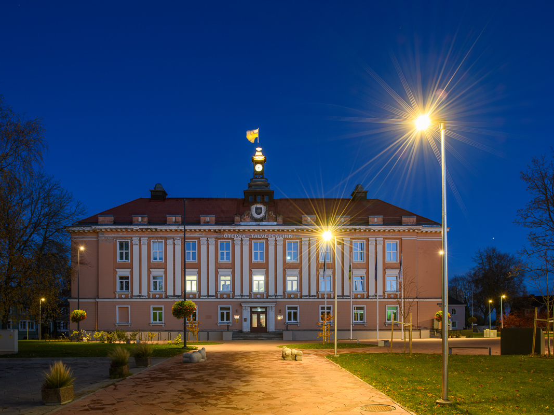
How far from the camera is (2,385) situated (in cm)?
1486

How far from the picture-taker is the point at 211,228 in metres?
48.7

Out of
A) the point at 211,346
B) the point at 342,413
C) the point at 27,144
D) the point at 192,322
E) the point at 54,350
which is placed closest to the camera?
the point at 342,413

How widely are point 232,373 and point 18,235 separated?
13.2 metres

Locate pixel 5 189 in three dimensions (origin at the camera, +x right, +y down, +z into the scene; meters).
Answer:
(-11.91, -0.80, 19.06)

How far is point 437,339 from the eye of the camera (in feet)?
139

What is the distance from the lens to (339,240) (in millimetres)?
49318

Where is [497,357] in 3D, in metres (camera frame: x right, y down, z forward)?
(10.99, 7.50, 21.78)

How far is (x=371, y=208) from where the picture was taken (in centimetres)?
5331

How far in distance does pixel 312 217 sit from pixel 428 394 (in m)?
38.2

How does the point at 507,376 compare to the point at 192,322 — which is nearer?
the point at 507,376

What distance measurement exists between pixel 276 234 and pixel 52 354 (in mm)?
28607

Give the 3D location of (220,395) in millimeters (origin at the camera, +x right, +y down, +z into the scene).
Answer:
(-1653, 5505, 12732)

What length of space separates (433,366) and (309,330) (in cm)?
2880

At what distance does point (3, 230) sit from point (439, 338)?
40.2 m

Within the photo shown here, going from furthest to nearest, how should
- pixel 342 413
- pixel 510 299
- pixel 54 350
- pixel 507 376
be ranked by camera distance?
pixel 510 299, pixel 54 350, pixel 507 376, pixel 342 413

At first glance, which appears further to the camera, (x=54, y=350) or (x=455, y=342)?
(x=455, y=342)

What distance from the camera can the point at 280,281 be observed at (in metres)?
49.0

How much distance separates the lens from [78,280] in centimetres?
4561

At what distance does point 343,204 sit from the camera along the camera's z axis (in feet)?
180

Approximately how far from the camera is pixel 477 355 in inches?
933

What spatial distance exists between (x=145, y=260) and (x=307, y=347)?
25.2 meters

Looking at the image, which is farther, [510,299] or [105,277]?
[510,299]
